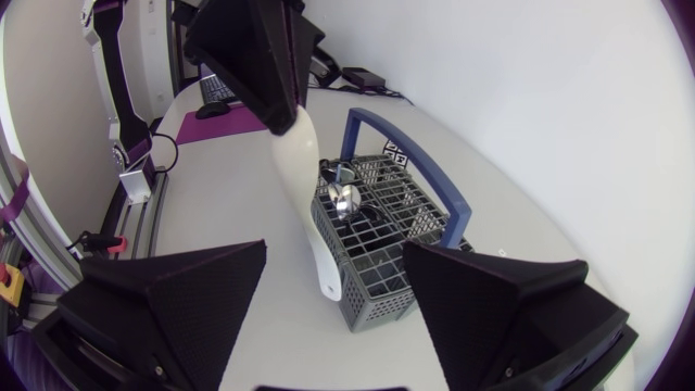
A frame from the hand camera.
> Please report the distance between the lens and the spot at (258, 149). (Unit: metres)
0.603 metres
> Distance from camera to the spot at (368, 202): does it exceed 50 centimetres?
No
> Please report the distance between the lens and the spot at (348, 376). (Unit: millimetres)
232 millimetres
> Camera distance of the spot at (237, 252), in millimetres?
85 millimetres
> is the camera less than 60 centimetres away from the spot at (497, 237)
Yes
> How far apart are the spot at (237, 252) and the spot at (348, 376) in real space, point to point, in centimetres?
26.0 centimetres
